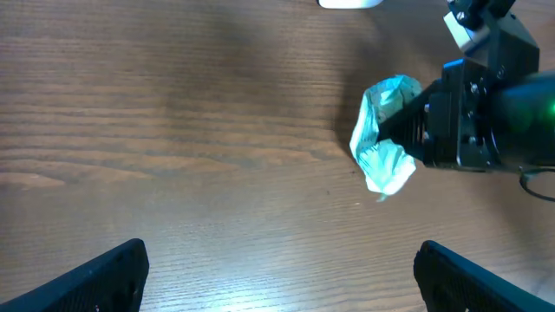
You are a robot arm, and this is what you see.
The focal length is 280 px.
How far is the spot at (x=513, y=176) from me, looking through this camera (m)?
approx. 0.381 m
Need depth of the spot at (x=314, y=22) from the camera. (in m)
approx. 0.338 m
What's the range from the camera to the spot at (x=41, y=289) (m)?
approx. 0.062 m
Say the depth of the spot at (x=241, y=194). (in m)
approx. 0.294 m
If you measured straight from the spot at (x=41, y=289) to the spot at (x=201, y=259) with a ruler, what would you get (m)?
approx. 0.229 m
